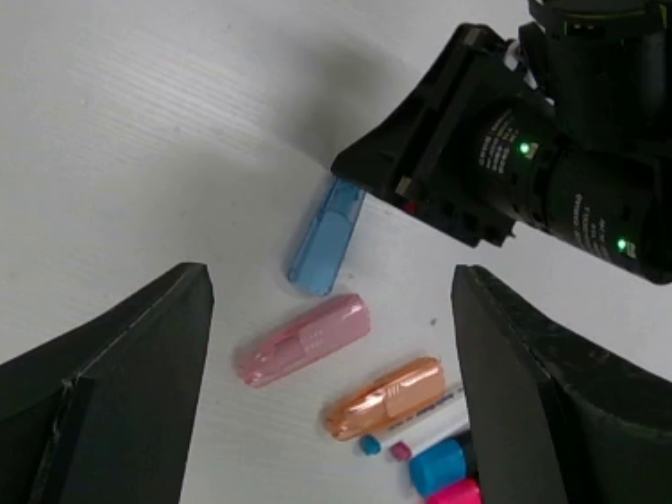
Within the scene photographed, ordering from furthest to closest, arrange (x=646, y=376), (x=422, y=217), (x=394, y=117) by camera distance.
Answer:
(x=394, y=117)
(x=422, y=217)
(x=646, y=376)

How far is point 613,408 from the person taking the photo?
2.82 inches

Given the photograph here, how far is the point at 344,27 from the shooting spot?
428 millimetres

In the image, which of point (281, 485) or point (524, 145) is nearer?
point (524, 145)

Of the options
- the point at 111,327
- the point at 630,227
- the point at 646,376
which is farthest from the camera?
the point at 630,227

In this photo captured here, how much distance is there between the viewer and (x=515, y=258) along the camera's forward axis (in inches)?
19.67

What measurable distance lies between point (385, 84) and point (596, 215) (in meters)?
0.208

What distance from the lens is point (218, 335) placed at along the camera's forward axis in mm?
381

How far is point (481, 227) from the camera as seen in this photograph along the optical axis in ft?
1.174

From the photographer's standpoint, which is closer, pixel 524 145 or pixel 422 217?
pixel 524 145

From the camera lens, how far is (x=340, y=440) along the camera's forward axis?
0.412m

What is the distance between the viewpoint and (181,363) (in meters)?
0.127

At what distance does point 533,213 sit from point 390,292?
0.152m

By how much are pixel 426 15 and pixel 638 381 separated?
420mm

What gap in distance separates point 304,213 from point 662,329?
355 millimetres

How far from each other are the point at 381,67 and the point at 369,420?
8.63 inches

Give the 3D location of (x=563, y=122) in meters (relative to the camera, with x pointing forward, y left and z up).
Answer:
(0.260, -0.086, 0.049)

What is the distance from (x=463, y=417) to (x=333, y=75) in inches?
9.23

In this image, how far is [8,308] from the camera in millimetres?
328

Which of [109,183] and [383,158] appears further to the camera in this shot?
[383,158]

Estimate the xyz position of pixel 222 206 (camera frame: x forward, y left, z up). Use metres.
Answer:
(0.384, 0.062, 0.025)

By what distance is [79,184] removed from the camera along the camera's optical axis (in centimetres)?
34.5

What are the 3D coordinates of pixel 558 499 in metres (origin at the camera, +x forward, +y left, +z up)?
(0.074, -0.023, -0.026)
